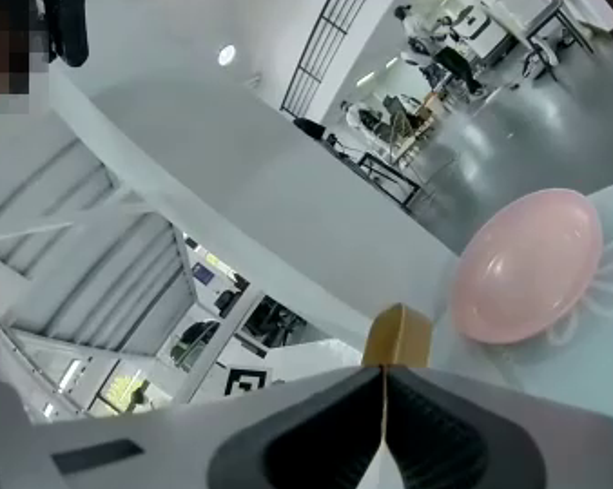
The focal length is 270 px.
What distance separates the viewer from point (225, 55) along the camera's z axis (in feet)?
16.533

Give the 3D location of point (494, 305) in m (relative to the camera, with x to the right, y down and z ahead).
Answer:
(0.262, 0.093, 0.327)

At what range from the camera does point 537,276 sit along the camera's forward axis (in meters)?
0.281

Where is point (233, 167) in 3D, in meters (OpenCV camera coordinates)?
(-0.130, -0.130, 0.474)

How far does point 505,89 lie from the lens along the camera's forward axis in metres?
2.164

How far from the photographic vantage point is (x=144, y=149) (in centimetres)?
43.2

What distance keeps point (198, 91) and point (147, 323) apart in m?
1.420

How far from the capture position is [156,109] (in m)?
0.463

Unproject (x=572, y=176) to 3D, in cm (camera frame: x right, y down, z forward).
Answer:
(112.5, -28.9, 80.2)

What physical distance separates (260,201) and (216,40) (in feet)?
20.522

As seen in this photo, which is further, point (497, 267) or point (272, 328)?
point (272, 328)

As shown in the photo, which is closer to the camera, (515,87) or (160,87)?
(160,87)

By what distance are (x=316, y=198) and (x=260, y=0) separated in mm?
6527

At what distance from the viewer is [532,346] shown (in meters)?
0.239

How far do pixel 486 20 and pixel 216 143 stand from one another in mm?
5160

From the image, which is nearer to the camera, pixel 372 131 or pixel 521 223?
pixel 521 223

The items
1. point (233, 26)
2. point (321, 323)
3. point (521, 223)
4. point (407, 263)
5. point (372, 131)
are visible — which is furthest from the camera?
point (233, 26)

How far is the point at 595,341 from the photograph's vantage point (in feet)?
0.549

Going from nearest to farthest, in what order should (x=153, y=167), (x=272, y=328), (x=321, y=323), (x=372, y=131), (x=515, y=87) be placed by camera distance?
(x=153, y=167) < (x=321, y=323) < (x=515, y=87) < (x=272, y=328) < (x=372, y=131)

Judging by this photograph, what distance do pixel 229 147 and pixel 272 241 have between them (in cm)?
19.1

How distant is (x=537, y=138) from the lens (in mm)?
1198

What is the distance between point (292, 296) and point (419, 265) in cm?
26.3

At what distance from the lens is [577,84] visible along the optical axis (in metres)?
1.000
